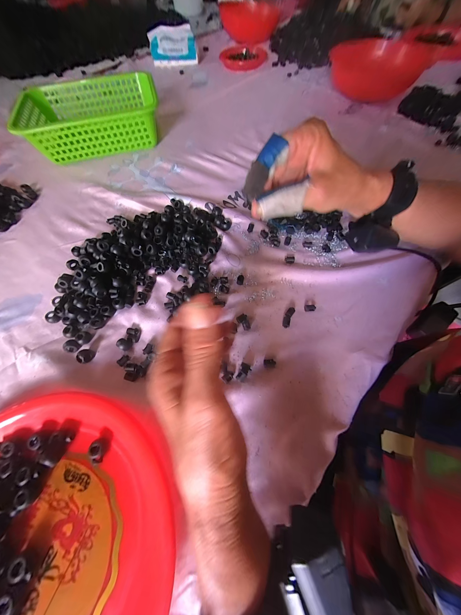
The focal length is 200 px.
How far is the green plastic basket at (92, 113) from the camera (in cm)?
47.2
